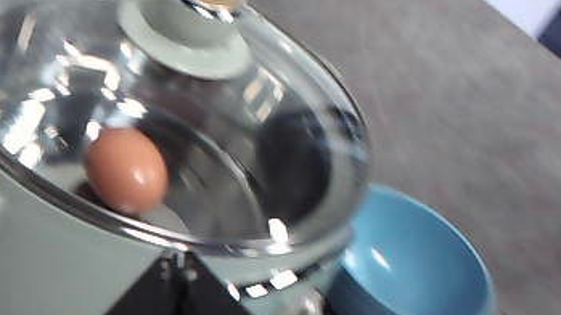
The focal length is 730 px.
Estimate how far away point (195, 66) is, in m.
0.333
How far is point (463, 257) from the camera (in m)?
0.499
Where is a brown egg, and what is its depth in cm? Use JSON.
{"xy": [127, 174], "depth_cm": 40.1}
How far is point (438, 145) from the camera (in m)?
0.704
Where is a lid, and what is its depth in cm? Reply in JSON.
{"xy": [63, 47], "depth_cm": 44.0}
